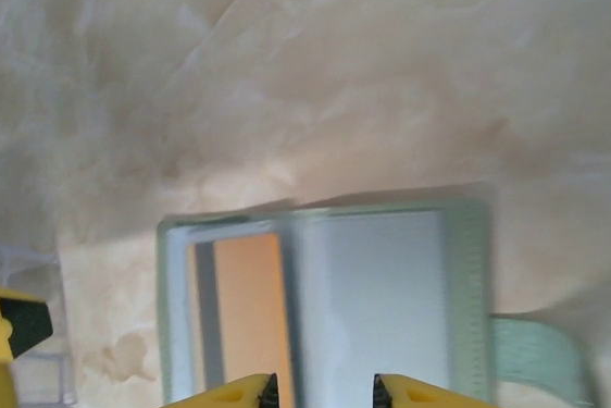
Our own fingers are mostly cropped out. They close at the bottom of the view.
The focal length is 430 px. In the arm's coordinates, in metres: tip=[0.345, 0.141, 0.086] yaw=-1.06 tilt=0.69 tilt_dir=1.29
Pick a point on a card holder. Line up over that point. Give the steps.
Card holder: pixel (324, 326)
Where the gripper would land: (425, 331)
Gap right in the image: about -0.041 m
Gap up in the image: about -0.001 m
Image right, in the arm's axes = (cos(yaw), sin(yaw)) = (cos(-1.06), sin(-1.06)) = (0.489, -0.872)
Image up, in the arm's axes = (-sin(yaw), cos(yaw)) = (0.872, 0.489)
Move = gap right * image right + gap up * image up = -0.041 * (0.489, -0.872) + (-0.001) * (0.872, 0.489) = (-0.021, 0.035) m
New position = tip + move = (0.345, 0.141) + (-0.021, 0.035) = (0.324, 0.176) m
Length of the move = sqrt((-0.021)^2 + 0.035^2) = 0.041 m
Already lined up (within 0.02 m)? 0.041 >= 0.02, so no
